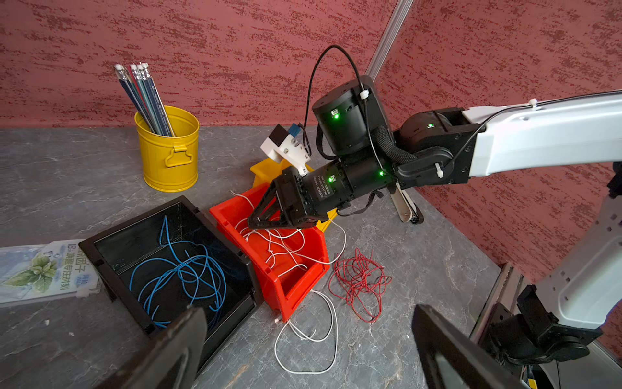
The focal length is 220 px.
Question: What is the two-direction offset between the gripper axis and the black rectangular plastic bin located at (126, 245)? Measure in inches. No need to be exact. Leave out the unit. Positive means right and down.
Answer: [-9, 4]

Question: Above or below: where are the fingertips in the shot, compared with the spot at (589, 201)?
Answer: Below

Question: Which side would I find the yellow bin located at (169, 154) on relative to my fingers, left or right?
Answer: left

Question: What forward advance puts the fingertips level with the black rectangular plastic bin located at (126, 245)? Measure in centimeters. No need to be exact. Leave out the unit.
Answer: 16

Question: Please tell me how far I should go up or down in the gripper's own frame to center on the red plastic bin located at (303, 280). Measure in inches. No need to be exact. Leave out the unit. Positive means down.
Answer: 7

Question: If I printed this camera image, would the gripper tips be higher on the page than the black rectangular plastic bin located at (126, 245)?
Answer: No

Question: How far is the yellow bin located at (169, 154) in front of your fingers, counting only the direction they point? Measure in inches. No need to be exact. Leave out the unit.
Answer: 11

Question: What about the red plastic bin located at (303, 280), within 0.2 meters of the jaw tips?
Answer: No

